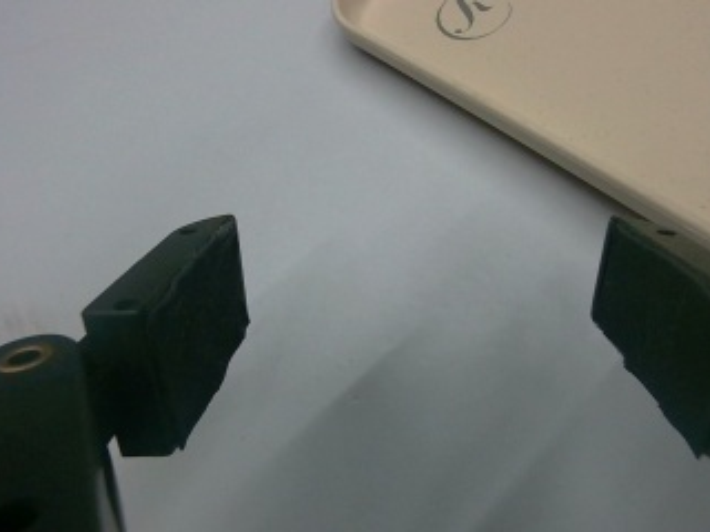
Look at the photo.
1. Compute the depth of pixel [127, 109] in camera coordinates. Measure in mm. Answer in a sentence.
The estimated depth of pixel [127, 109] from the camera is 213 millimeters.
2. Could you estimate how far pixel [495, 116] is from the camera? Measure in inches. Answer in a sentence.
The distance between the lens and pixel [495, 116] is 6 inches.
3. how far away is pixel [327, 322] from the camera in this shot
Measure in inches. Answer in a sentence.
Measured from the camera, pixel [327, 322] is 5 inches away.
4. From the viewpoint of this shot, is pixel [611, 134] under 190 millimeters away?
yes
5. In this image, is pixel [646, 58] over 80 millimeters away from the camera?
yes
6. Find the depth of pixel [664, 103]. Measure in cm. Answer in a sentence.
In camera coordinates, pixel [664, 103] has a depth of 14 centimeters.
